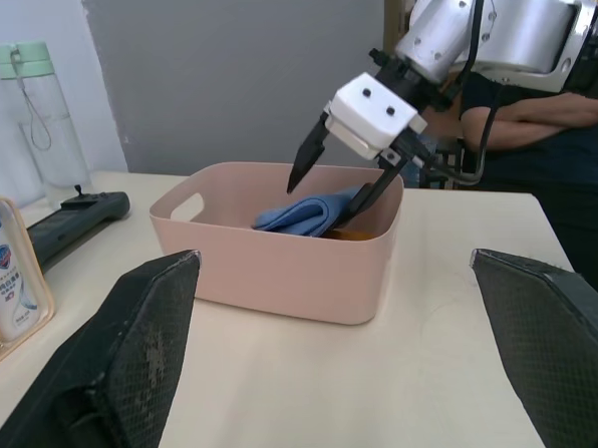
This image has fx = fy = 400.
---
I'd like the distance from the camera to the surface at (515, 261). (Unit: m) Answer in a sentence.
It's 0.082 meters away.
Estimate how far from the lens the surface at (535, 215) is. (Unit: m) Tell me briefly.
Somewhere near 0.518 meters.
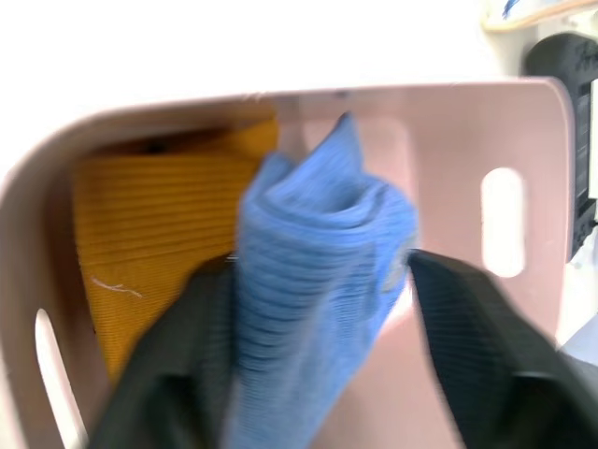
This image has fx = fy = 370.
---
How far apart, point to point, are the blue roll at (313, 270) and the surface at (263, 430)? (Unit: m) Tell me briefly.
Looks like 0.048 meters.
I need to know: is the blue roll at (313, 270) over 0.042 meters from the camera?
Yes
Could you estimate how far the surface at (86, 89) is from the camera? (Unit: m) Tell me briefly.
Estimated at 0.144 meters.
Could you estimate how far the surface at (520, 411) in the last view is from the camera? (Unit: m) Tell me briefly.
Roughly 0.059 meters.
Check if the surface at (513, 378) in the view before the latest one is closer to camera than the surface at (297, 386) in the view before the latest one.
Yes
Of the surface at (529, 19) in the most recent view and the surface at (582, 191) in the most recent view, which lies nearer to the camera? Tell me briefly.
the surface at (529, 19) in the most recent view
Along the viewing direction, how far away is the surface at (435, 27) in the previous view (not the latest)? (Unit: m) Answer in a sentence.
The camera is 0.281 meters from the surface at (435, 27) in the previous view (not the latest).
